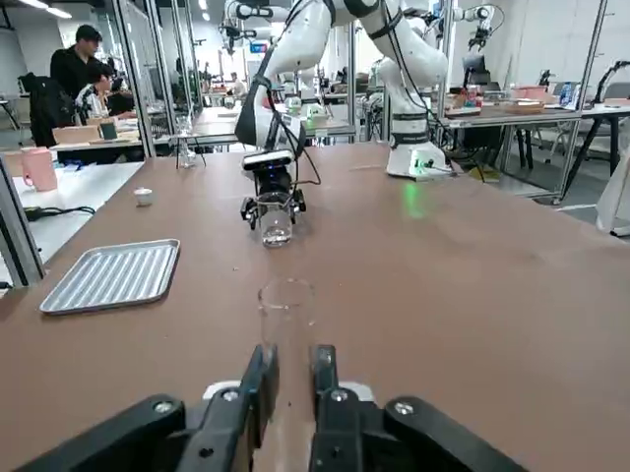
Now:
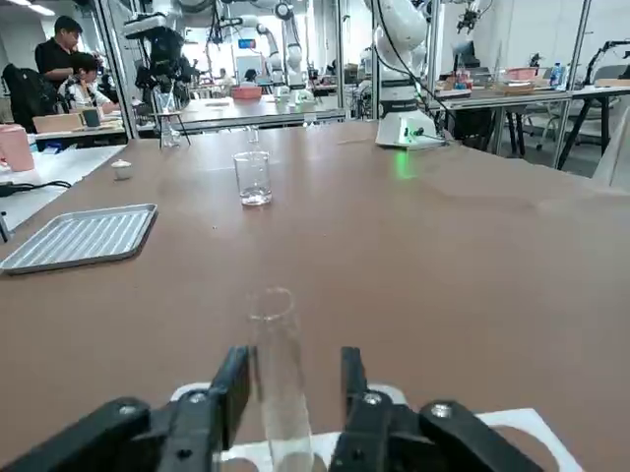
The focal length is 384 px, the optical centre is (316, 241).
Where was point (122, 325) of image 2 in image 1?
[157, 378]
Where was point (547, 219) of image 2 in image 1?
[550, 272]
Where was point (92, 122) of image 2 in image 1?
[109, 135]
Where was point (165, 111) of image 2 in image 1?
[183, 133]
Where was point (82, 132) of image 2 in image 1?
[99, 144]
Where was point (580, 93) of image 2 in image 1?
[589, 113]
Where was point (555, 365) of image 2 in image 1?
[551, 438]
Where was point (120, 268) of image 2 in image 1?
[150, 313]
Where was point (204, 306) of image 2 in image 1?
[230, 359]
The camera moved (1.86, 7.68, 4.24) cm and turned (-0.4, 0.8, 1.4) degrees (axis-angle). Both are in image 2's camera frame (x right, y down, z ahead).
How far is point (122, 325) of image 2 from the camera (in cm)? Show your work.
In image 1: (157, 378)
Lens distortion: small
Corrected for the turn = (157, 378) rotated by (0.4, -0.8, -1.4) degrees = (154, 380)
Disparity in y = 380 - 325 = 55 px
Pixels from centre = 380 - 241 = 139 px
Depth = (focal length * move down - pixels from centre * move ahead) / disparity = (384 * 7.68 - 139 * 4.24) / 55 = (2949.12 - 589.36) / 55 = 2359.76 / 55 = 42.9 cm
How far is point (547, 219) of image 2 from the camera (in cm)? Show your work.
In image 1: (550, 272)
Lens distortion: small
Corrected for the turn = (550, 272) rotated by (0.4, -0.8, -1.4) degrees = (543, 263)
Disparity in y = 263 - 219 = 44 px
Pixels from centre = 263 - 241 = 22 px
Depth = (focal length * move down - pixels from centre * move ahead) / disparity = (384 * 7.68 - 22 * 4.24) / 44 = (2949.12 - 93.28) / 44 = 2855.84 / 44 = 64.9 cm
